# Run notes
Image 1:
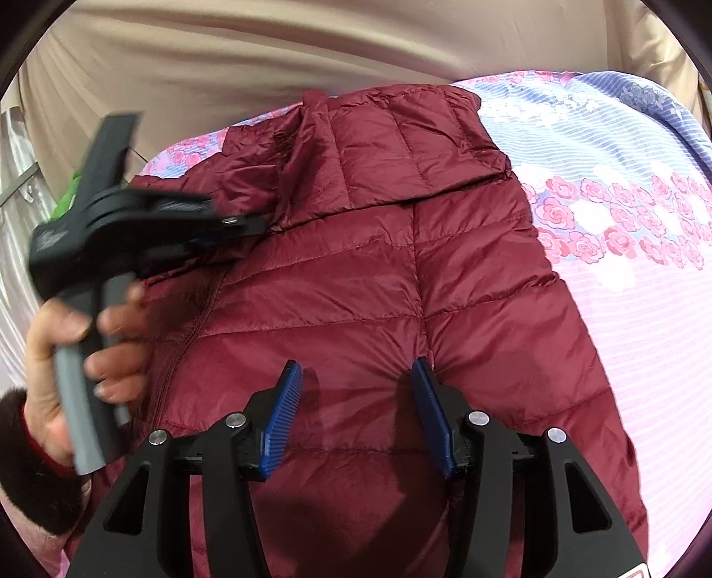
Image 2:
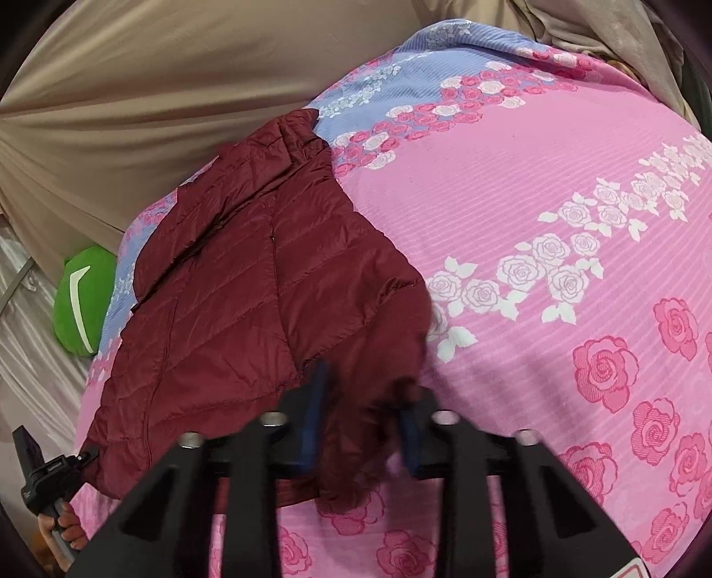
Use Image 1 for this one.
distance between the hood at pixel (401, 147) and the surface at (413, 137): 1.7 cm
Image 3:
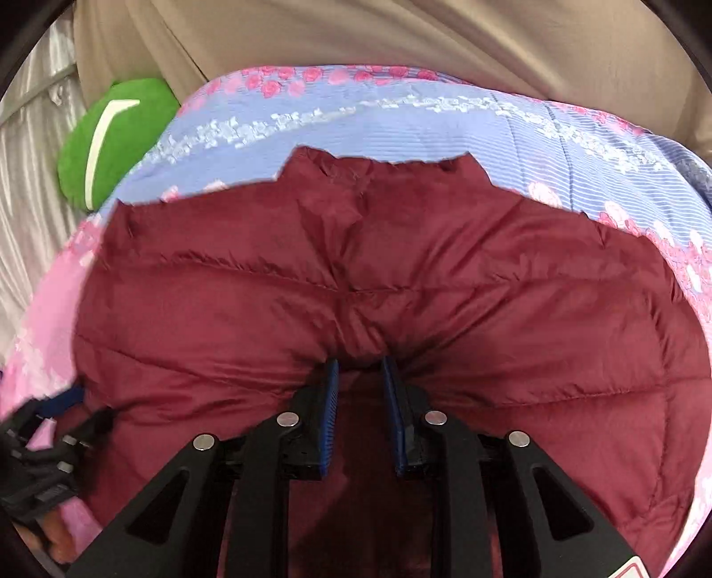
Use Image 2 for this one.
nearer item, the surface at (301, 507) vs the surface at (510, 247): the surface at (301, 507)
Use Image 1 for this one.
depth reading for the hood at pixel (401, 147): 22.0 cm
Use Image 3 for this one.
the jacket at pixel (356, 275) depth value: 13.2 cm
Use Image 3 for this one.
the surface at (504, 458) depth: 6.0 cm
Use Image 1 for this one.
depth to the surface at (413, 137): 22.0 cm
